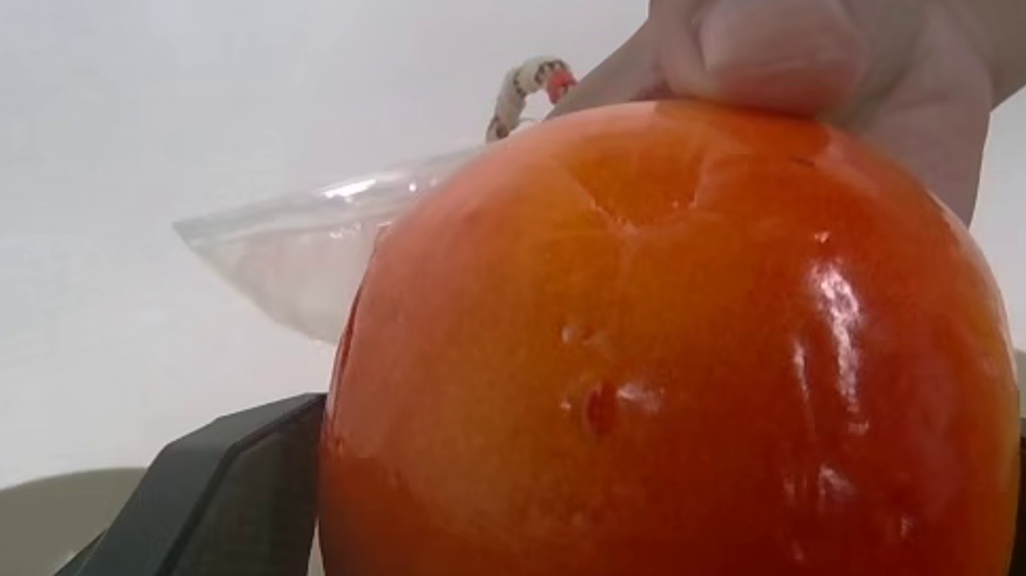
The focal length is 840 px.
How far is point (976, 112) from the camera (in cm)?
13.7
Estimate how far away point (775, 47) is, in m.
0.086
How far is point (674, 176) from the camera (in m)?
0.073
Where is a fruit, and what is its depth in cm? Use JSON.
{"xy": [672, 463], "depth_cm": 6.4}
